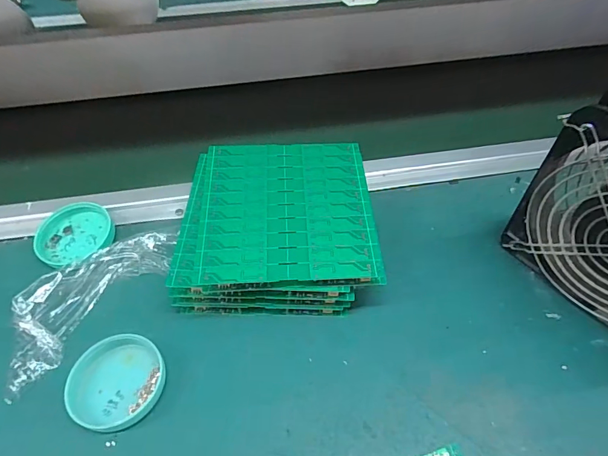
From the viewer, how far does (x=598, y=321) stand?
31.2 centimetres

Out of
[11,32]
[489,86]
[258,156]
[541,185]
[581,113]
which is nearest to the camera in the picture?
[581,113]

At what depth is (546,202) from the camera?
302 millimetres

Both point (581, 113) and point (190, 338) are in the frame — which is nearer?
point (581, 113)

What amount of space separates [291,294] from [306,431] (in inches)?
3.69

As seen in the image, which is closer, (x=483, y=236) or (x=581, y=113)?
(x=581, y=113)

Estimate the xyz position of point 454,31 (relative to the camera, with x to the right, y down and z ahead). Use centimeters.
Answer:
(20.0, -26.1, 52.8)

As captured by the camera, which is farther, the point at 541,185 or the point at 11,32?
the point at 11,32

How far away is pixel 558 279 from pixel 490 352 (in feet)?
0.289

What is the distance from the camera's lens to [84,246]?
14.42 inches

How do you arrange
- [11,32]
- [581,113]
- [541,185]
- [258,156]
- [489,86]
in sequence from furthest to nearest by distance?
1. [11,32]
2. [489,86]
3. [258,156]
4. [541,185]
5. [581,113]

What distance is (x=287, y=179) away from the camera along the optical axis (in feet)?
1.114

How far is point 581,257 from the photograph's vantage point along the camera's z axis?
29.9 centimetres

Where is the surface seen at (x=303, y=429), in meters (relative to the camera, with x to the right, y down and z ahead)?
(0.000, 0.137, 0.270)

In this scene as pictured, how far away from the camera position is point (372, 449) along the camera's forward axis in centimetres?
26.1

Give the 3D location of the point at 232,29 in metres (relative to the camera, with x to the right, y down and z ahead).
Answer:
(-0.099, -0.272, 0.547)

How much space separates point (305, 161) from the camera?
1.156ft

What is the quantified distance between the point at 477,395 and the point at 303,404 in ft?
0.405

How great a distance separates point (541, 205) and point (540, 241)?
32 mm

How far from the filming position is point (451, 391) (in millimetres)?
283

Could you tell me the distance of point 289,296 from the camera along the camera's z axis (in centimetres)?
30.4

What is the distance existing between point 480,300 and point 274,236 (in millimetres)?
178

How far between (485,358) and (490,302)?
0.050m
